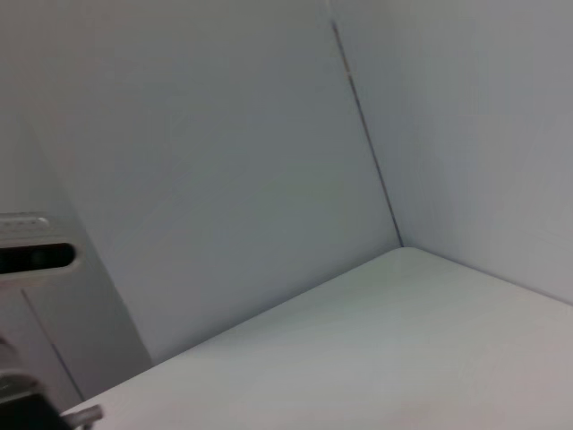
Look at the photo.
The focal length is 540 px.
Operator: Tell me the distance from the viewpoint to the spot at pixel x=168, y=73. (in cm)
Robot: Roughly 67.8 centimeters
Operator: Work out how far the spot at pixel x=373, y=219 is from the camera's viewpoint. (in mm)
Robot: Roughly 810 millimeters
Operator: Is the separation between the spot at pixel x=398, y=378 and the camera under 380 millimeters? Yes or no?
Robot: No
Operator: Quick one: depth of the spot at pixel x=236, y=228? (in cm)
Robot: Roughly 73.8 centimeters
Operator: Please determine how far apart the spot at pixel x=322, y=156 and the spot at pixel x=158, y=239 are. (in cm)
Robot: Roughly 25.3 centimeters
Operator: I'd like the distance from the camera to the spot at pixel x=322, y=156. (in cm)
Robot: Roughly 76.6 centimeters
